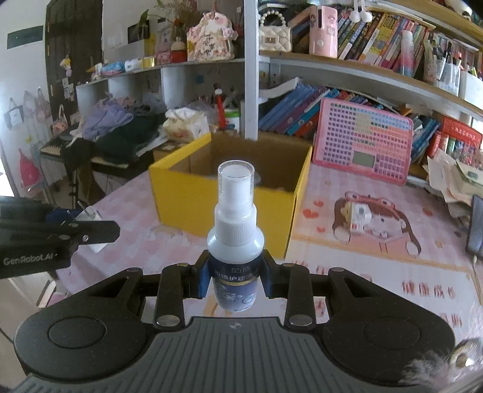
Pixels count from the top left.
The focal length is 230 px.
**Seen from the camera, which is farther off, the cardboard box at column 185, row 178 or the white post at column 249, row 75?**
The white post, by depth.

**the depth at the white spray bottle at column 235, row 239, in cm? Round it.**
That's 10 centimetres.

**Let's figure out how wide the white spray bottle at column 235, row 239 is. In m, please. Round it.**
About 0.03 metres across.

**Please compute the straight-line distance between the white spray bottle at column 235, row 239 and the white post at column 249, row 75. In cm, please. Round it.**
Estimated: 66 centimetres.

